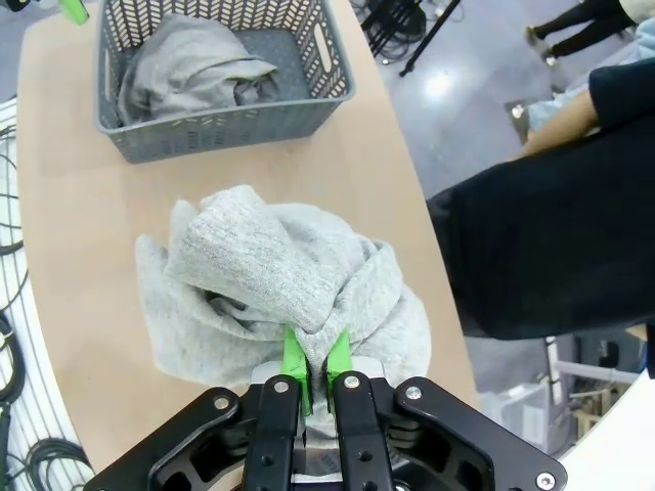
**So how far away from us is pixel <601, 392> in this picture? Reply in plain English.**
The depth is 1.726 m.

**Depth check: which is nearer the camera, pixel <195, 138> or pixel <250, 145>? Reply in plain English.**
It looks like pixel <195, 138> is nearer.

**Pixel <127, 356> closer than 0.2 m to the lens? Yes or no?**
No

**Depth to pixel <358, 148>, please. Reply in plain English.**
Roughly 0.551 m from the viewpoint.

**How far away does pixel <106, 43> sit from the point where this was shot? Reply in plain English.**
Pixel <106, 43> sits about 0.363 m away.

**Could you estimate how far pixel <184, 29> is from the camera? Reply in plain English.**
About 0.410 m from the camera.

